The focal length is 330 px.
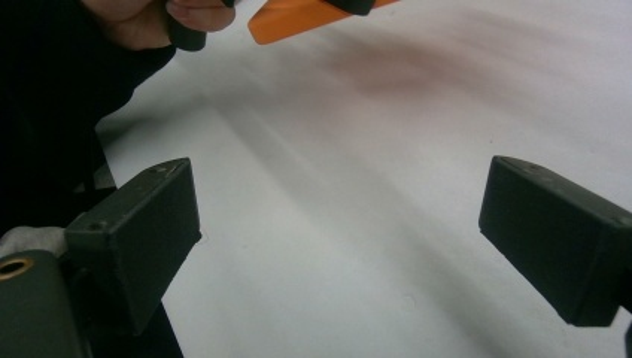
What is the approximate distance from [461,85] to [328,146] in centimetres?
8.6

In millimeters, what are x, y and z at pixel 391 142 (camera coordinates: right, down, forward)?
(44, -21, 186)

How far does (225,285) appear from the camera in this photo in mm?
178

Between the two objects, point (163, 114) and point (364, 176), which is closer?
point (364, 176)

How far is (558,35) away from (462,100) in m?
0.066

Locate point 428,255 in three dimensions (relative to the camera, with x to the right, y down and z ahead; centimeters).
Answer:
(5.1, 3.5, 14.6)

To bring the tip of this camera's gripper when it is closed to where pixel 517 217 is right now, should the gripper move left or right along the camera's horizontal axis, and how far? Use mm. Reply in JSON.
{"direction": "right", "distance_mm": 36}

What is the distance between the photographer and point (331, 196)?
0.182 meters

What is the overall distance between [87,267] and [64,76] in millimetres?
222

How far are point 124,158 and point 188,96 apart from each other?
0.257ft

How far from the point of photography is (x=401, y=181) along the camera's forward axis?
0.171 meters

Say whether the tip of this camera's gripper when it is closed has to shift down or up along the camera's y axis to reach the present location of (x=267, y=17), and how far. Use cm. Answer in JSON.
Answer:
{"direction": "up", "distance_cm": 8.6}

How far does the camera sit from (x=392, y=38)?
0.766 ft

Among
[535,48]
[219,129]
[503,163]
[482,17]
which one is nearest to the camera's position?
[503,163]

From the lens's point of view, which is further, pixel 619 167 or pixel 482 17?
pixel 482 17

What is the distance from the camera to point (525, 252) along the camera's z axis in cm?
7.0

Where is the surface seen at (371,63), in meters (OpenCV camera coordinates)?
(0.040, -0.081, 0.228)

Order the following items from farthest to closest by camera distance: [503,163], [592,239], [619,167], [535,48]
1. [535,48]
2. [619,167]
3. [503,163]
4. [592,239]

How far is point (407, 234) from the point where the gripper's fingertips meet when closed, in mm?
59

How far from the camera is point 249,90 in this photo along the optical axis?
0.265m

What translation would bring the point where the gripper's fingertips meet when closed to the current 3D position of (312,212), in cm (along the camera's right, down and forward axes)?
(-1.1, 1.2, 6.9)

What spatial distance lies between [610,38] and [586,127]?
60mm

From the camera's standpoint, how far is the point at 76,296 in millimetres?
60

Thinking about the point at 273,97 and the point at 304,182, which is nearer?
the point at 304,182

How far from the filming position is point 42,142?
0.803 feet

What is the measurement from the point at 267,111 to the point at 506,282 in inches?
7.26

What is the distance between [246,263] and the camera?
0.180 meters
